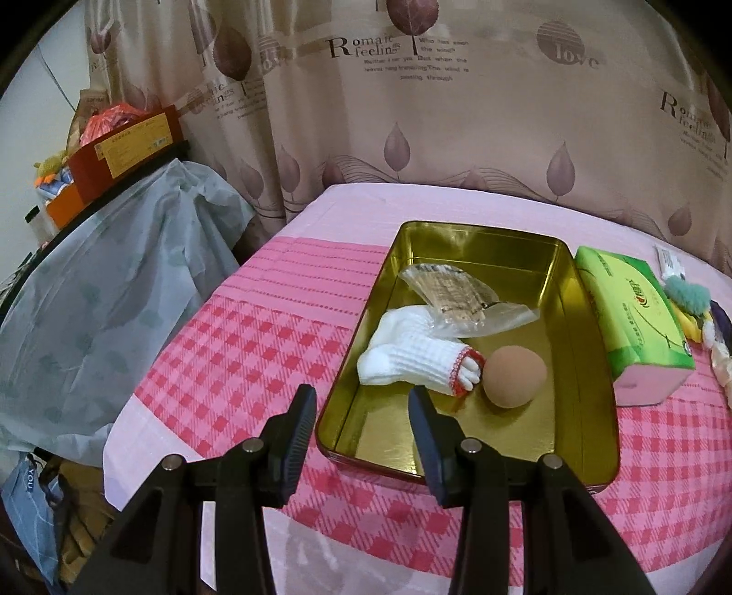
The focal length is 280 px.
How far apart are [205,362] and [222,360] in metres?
0.020

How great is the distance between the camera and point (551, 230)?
1.049ft

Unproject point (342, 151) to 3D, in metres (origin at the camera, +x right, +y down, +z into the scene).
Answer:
(-0.037, -0.319, 0.485)

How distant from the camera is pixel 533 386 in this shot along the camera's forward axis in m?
0.155

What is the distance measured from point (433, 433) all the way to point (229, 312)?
279 millimetres

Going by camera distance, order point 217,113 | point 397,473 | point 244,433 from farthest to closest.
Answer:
point 217,113 > point 244,433 > point 397,473

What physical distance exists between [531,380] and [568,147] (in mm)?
399

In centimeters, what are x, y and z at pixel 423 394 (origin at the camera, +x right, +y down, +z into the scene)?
(2.5, 3.2, 10.5)

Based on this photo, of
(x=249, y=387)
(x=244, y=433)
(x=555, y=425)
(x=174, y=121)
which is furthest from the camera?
(x=174, y=121)

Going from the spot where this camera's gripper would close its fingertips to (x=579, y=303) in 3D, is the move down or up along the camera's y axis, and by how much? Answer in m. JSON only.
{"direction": "up", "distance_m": 0.044}

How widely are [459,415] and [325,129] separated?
52.4cm

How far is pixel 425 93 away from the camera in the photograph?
33.9 cm

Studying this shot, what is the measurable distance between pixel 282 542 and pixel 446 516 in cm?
10.5

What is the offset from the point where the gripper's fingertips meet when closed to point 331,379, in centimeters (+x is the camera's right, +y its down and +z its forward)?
(-2.3, 1.7, 8.9)

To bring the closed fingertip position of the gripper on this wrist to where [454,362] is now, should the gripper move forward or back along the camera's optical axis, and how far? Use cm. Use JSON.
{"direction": "forward", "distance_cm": 2.6}

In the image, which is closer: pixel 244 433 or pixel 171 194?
pixel 244 433

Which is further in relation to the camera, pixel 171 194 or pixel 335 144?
pixel 171 194

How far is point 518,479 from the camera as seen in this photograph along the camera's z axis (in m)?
0.062

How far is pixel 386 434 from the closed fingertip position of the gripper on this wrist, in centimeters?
6.8

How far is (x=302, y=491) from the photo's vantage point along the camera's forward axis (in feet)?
0.516

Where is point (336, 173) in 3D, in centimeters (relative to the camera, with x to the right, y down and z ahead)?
(-5.2, -29.3, 53.0)

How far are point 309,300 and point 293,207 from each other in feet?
0.998

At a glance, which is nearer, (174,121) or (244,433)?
(244,433)

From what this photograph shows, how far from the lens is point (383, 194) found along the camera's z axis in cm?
45.2

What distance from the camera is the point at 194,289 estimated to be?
614 mm

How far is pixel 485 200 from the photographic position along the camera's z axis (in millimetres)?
396

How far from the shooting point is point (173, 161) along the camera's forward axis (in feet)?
1.763
